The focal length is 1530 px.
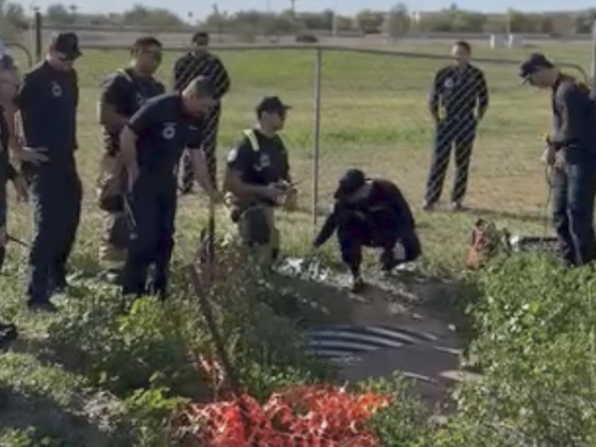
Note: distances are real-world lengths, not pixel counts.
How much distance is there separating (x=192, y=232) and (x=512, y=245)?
242cm

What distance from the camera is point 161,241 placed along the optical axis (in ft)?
28.4

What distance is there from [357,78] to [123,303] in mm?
24976

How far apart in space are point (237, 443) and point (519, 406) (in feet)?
4.03

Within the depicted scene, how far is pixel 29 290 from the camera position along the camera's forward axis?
8.46 metres

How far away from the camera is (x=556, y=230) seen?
1055 centimetres

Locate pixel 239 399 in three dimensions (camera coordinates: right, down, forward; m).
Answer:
(-0.25, 0.75, 6.52)

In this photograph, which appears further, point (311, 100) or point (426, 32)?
point (426, 32)

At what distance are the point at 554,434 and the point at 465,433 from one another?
0.34 meters

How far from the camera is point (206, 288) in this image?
301 inches

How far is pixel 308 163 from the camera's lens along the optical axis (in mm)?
17845

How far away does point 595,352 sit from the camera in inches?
239

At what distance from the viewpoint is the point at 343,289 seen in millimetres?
10104

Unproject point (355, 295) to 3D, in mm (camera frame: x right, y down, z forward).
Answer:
(376, 471, 10074)

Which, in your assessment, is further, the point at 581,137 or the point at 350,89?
the point at 350,89

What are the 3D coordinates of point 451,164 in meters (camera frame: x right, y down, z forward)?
(1.46, -0.56, 14.62)

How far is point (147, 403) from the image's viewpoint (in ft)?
21.3

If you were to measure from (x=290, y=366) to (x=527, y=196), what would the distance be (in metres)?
8.19

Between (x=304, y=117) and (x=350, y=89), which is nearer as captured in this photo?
(x=304, y=117)

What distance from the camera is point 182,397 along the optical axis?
6879 mm

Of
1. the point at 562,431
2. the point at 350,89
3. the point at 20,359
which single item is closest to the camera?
the point at 562,431

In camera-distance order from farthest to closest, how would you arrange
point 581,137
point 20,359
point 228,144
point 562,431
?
point 228,144 → point 581,137 → point 20,359 → point 562,431

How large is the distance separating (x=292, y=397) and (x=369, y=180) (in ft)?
12.3
